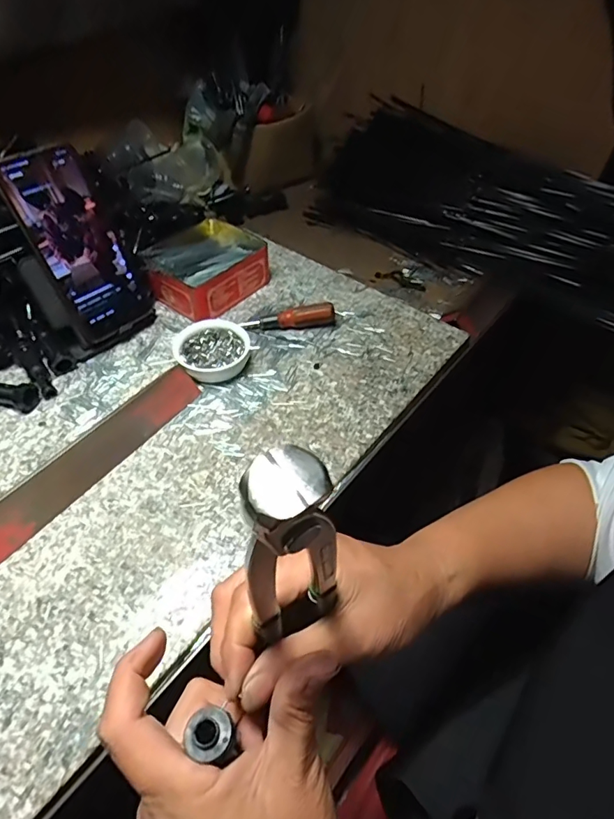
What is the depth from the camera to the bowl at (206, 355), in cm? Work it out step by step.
Opposite edges: (171, 349), (251, 349)
Physical size across the view ≈ 7.9 cm
Apparent size = 251 - 171 = 80 px
Focal length ≈ 480 px
Distance from the camera = focal length * physical size / apparent size = 480 * 7.9 / 80 = 47.4 cm
